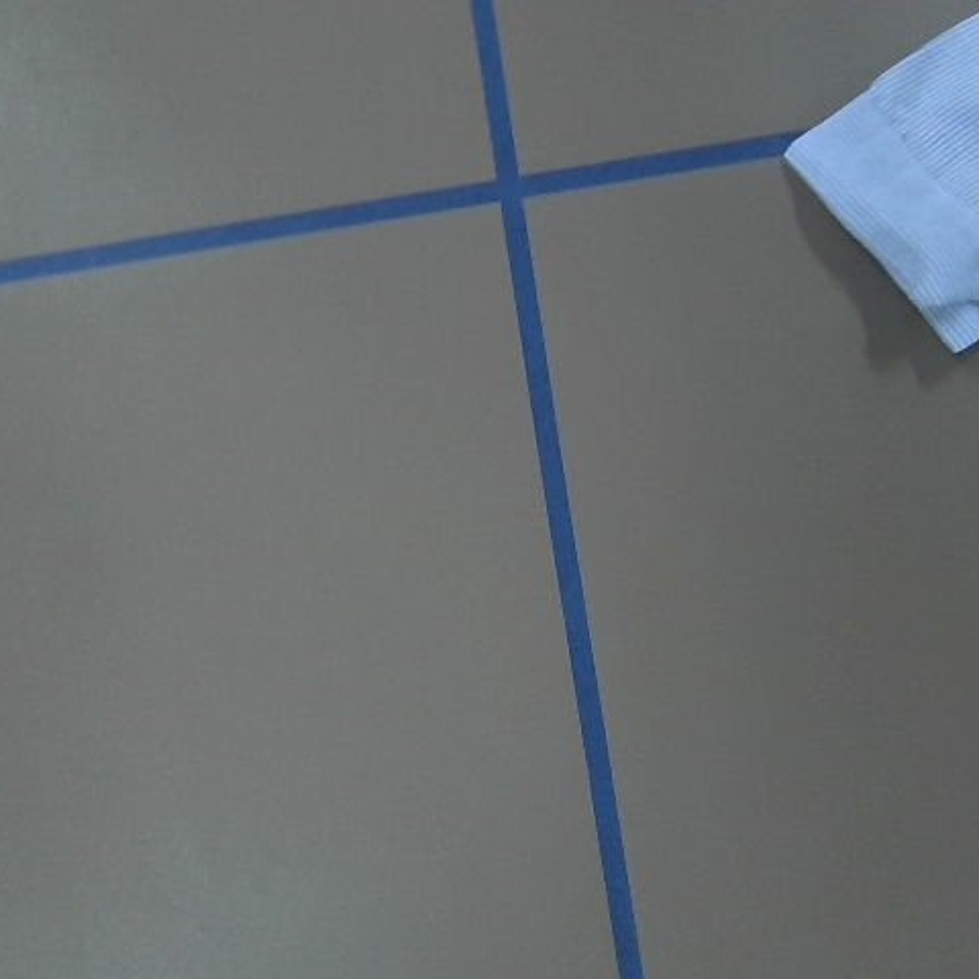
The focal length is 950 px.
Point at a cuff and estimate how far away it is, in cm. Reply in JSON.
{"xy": [935, 245], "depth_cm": 38.2}
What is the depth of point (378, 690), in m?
0.405
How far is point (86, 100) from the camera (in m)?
0.422
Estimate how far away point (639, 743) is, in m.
0.400
